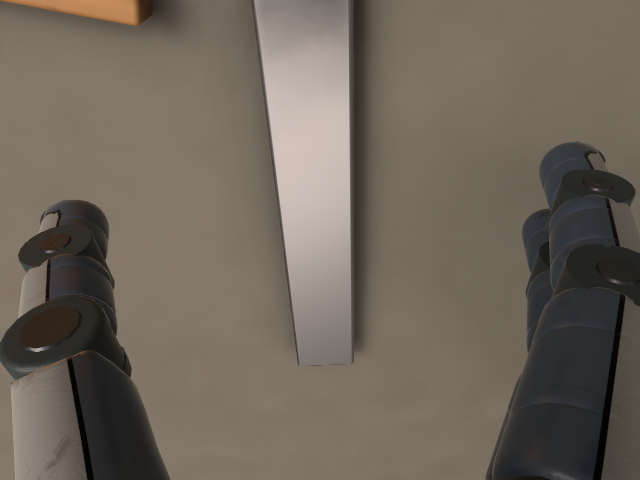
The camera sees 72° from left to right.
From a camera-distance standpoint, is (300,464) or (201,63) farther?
(300,464)

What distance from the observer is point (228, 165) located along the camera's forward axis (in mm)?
205

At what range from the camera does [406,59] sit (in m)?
0.177

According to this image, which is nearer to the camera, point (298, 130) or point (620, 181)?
point (620, 181)

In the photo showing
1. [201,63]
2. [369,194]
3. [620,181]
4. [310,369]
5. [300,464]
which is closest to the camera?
[620,181]

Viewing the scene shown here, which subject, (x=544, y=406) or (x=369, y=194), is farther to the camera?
(x=369, y=194)

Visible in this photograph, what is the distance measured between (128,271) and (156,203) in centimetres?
5.1

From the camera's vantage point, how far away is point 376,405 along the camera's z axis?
12.90 inches

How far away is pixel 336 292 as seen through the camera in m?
0.235

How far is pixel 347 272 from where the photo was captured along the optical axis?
0.226 metres

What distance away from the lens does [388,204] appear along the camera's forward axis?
0.720ft

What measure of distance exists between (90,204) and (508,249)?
20.3 centimetres

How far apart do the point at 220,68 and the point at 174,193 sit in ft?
0.216

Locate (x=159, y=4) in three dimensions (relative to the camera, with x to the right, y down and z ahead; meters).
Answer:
(-0.059, -0.087, 0.164)

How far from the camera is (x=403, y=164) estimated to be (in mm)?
206

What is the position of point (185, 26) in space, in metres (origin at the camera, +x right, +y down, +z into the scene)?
(-0.051, -0.081, 0.169)

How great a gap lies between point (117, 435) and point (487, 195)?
0.196 metres

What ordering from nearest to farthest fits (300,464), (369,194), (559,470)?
(559,470), (369,194), (300,464)

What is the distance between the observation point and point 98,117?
19.0 cm

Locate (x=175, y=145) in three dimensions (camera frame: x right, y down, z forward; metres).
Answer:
(-0.065, -0.042, 0.198)

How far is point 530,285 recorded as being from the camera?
103mm

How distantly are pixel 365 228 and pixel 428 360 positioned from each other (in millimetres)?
120
